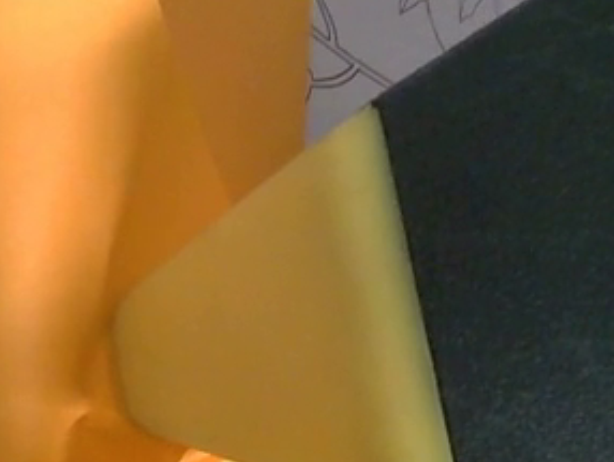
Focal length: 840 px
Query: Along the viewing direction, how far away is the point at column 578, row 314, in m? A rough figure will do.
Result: around 0.07 metres
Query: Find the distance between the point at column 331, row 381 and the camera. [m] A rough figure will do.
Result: around 0.07 metres
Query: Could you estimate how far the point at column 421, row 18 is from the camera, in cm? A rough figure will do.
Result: around 16 centimetres
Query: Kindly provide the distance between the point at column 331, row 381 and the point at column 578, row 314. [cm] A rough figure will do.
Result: around 2 centimetres
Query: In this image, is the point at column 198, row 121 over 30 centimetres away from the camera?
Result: no
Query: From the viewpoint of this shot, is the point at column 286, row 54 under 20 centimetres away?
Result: yes
